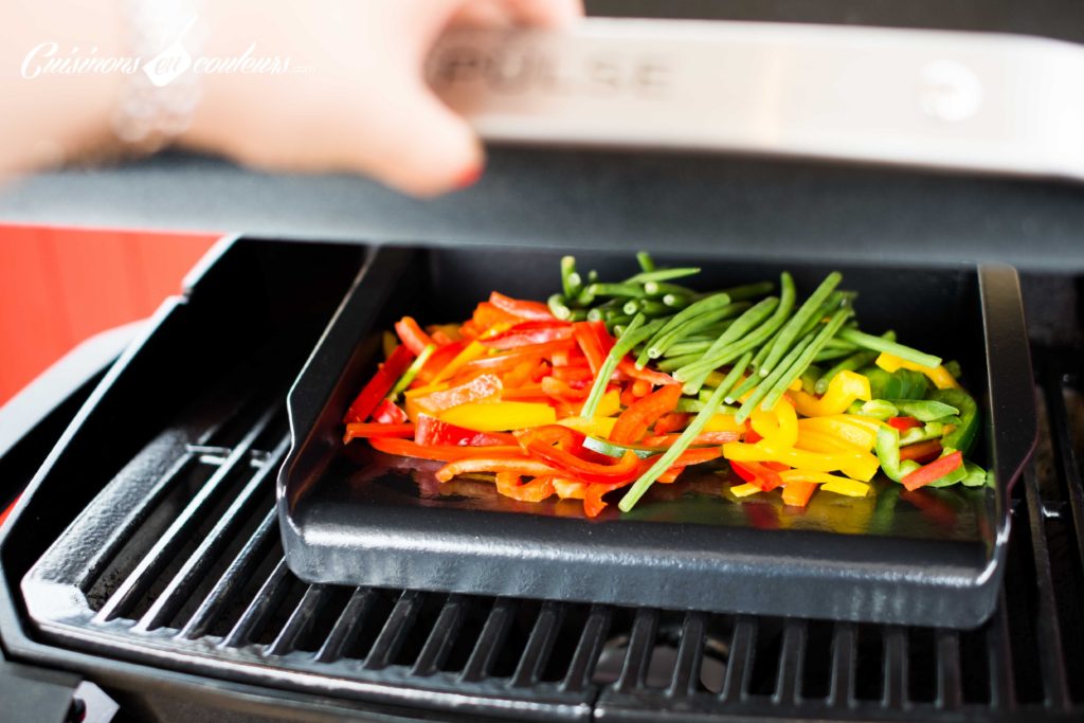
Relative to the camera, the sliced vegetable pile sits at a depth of 0.757 m.
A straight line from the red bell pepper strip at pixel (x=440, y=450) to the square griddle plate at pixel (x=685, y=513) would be 0.122 m long.
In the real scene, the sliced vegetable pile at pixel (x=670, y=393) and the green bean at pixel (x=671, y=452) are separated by 0.052 m, point to point.
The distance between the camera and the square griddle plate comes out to 0.695 m.
